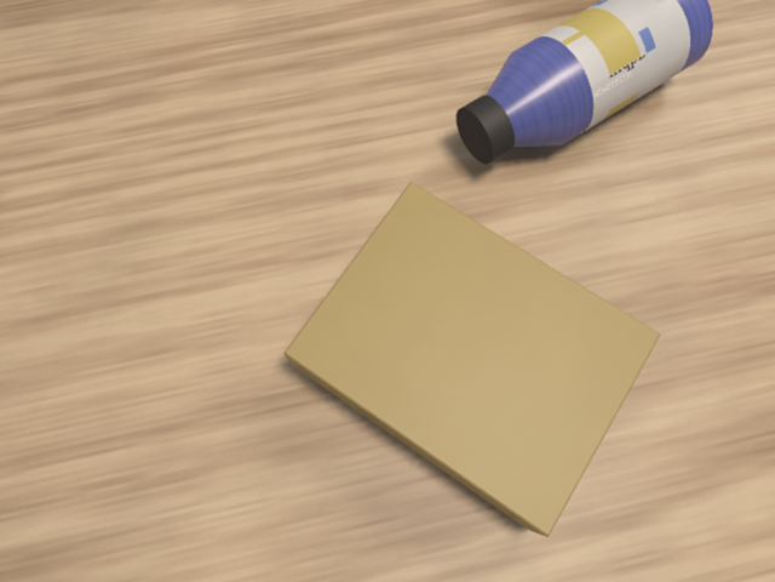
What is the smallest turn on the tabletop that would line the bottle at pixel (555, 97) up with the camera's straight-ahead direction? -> Approximately 55 degrees.
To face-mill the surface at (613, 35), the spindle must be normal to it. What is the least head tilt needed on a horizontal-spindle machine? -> Approximately 84 degrees.
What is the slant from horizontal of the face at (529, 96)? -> Approximately 30 degrees.
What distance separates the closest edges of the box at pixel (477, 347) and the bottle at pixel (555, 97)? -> Approximately 0.034 m.
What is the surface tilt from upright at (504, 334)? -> Approximately 90 degrees.
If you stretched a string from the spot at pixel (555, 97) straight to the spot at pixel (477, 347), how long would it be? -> Approximately 0.121 m.
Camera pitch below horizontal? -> Approximately 73 degrees.
